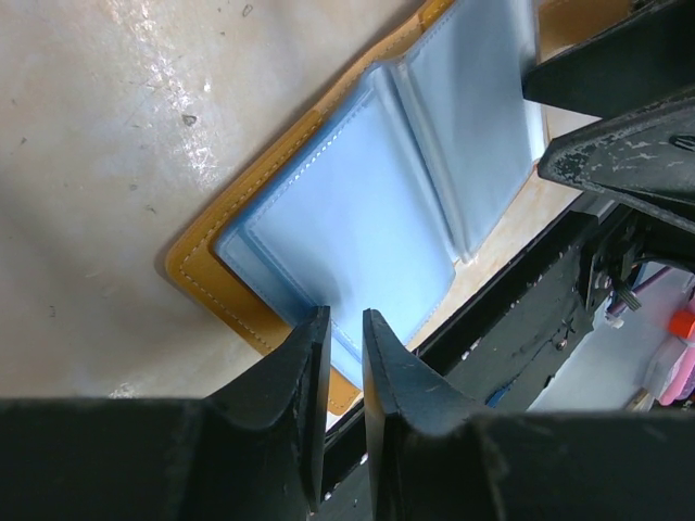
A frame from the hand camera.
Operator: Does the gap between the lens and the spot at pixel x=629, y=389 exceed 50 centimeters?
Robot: Yes.
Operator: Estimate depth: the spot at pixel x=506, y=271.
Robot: 27.8 centimeters.
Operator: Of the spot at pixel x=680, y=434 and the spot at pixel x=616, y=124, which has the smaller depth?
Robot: The spot at pixel x=680, y=434.
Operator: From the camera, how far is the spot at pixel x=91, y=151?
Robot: 9.6 centimeters.
